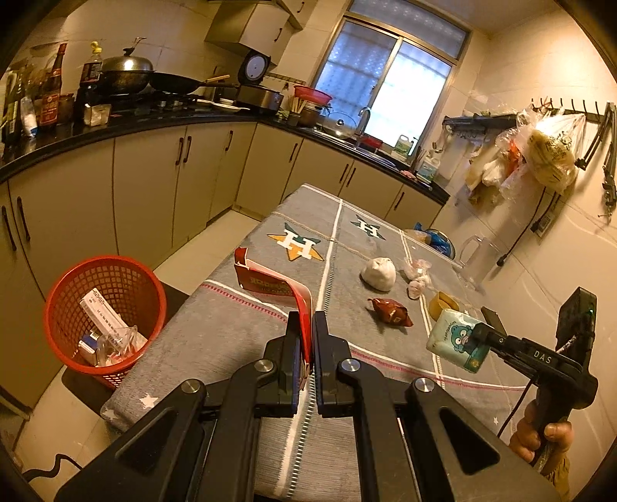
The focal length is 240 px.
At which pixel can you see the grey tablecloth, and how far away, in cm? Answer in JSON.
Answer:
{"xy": [250, 324], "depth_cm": 24.8}

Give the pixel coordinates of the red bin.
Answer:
(105, 312)

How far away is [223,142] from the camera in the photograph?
1.18 meters

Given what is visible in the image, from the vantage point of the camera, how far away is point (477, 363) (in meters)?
0.20

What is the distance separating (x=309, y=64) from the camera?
1.60 metres

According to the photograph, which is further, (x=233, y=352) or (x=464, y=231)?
(x=464, y=231)

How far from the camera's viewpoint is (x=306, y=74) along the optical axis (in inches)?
65.42

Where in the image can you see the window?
(390, 89)

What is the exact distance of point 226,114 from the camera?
1.05 m

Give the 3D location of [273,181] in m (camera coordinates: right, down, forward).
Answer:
(-0.245, -0.544, 1.656)

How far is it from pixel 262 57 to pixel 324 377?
197.2 centimetres

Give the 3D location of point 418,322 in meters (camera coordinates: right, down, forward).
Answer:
(0.195, 0.116, 0.373)

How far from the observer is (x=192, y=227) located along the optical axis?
1330 mm

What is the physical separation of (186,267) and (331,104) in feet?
6.09

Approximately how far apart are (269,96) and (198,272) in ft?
4.09

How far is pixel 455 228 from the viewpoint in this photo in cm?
121.8

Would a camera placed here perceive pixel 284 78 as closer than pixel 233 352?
No

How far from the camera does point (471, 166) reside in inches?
43.35

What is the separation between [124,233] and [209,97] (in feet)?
4.11

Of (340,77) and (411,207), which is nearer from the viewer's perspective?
(411,207)
